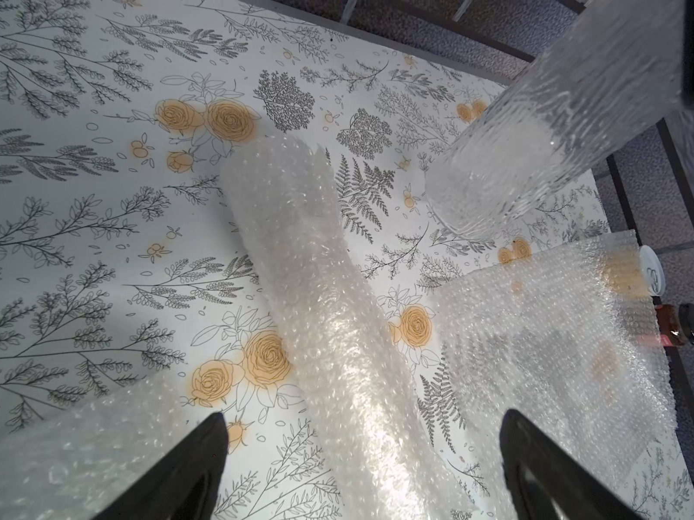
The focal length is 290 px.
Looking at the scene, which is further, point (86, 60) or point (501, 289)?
point (501, 289)

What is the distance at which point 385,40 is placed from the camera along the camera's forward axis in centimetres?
38.4

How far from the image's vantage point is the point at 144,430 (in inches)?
5.83

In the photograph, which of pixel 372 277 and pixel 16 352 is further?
pixel 372 277

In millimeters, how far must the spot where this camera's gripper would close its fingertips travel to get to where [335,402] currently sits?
103

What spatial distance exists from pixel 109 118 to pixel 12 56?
62mm

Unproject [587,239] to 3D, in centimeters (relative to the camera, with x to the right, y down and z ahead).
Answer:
(39.4, -3.2, 46.0)

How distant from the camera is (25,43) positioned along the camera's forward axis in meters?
0.21

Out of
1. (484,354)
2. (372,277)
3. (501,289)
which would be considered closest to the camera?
(372,277)

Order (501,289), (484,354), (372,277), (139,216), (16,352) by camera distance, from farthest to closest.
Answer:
1. (501,289)
2. (484,354)
3. (372,277)
4. (139,216)
5. (16,352)

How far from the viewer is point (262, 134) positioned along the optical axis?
0.28 m

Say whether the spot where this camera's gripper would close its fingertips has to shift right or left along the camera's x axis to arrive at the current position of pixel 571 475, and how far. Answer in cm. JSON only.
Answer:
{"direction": "right", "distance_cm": 4.8}

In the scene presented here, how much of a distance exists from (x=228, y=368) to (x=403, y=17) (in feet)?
1.43

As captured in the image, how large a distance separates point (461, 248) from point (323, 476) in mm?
262

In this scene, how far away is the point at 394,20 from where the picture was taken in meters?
0.38

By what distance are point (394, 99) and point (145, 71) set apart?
254 millimetres

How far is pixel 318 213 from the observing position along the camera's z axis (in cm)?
20.4

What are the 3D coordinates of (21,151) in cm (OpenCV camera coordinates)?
(-21.2, -6.6, 19.9)

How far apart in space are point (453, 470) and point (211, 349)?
0.817 feet

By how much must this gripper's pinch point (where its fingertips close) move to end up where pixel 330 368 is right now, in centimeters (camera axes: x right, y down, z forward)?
(-1.5, 1.6, 9.6)

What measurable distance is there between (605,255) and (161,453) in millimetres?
595

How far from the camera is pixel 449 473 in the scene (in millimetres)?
224

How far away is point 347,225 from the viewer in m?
0.29

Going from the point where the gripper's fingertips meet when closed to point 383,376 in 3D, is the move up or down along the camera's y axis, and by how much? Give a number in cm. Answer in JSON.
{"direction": "down", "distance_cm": 2.5}

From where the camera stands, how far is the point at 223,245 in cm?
23.8

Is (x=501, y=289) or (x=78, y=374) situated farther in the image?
(x=501, y=289)

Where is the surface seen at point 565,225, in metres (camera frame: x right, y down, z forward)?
(0.357, -0.052, 0.461)
